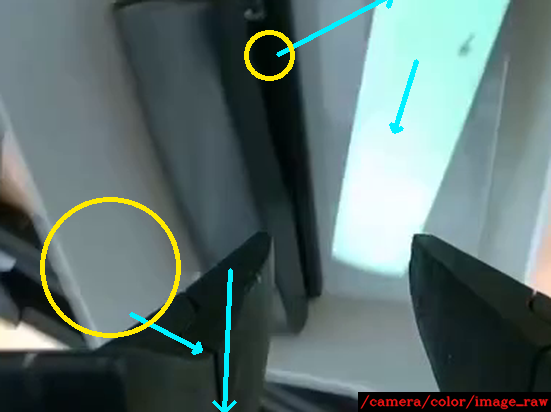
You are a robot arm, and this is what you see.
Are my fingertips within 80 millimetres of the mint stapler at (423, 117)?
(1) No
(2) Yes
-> 2
